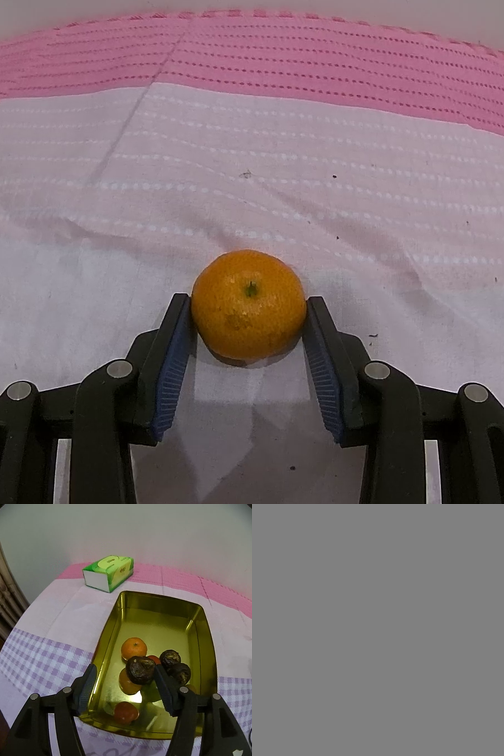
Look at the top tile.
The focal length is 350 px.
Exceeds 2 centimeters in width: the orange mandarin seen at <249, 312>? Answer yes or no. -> Yes.
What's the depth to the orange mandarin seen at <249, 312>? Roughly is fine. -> 10 centimeters.
